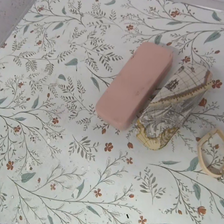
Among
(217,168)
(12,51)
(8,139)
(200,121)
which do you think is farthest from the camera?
(12,51)

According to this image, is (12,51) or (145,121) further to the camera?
(12,51)

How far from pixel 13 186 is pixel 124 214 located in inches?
8.67

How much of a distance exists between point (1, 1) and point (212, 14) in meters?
0.534

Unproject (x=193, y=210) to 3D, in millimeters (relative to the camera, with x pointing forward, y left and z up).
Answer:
(333, -122, -141)

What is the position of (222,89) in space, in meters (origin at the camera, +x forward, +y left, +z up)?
(0.410, -0.186, 0.033)

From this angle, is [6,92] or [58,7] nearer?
[6,92]

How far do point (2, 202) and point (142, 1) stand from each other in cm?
50.1

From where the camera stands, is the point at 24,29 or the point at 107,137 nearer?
the point at 107,137

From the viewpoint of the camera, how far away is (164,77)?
43.8cm

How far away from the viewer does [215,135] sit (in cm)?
37.8

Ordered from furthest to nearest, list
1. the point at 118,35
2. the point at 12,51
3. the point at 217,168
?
the point at 12,51 → the point at 118,35 → the point at 217,168

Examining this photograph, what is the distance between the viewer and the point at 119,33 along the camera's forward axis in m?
0.513

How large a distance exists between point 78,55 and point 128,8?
153 millimetres

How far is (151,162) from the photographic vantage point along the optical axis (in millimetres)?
376

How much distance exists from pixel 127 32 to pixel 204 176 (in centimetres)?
31.9

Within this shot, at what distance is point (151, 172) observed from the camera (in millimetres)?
369

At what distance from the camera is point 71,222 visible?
355 mm

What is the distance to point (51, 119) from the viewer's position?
452mm

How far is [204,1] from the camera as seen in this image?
507 millimetres

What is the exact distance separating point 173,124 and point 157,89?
3.61 inches

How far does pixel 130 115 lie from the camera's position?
0.389 metres

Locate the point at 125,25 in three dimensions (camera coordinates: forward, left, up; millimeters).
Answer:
(519, -25, 174)
